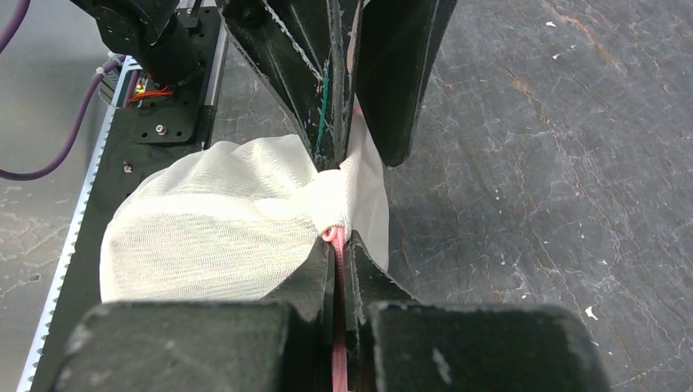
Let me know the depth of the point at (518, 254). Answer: 12.2 in
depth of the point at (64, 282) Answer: 13.1 in
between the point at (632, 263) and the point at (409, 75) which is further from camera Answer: the point at (632, 263)
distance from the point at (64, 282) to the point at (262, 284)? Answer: 11.6 in
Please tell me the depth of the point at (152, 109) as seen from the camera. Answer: 15.4 in
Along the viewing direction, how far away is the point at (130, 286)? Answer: 6.5 in
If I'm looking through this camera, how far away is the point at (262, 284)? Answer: 6.1 in
